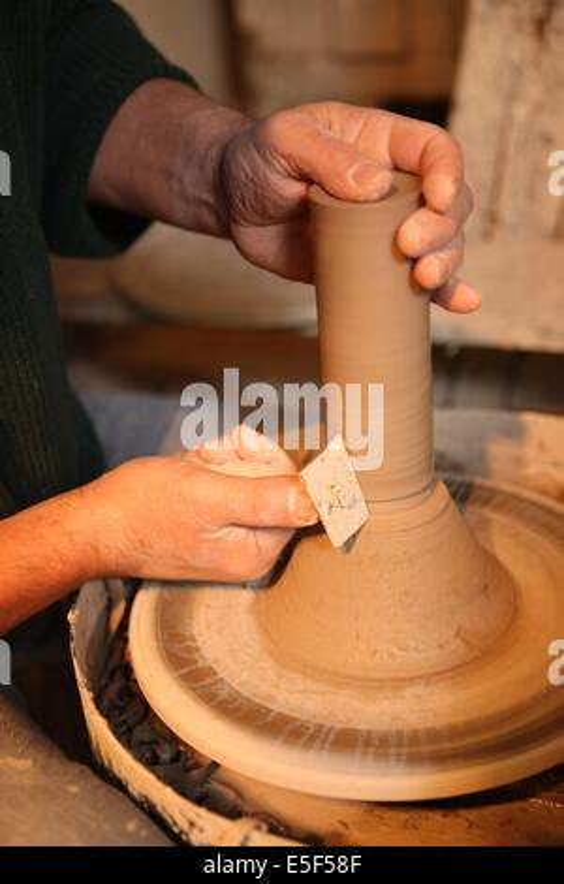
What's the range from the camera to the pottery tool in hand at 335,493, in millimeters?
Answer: 1061 mm.
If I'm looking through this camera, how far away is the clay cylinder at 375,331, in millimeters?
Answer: 1039 mm.
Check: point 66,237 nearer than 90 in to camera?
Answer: Yes.
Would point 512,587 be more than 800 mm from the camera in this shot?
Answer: Yes.
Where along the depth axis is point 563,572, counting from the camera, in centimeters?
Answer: 115.9 cm.
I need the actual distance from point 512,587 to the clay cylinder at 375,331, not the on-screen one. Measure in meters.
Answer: 0.225 m.
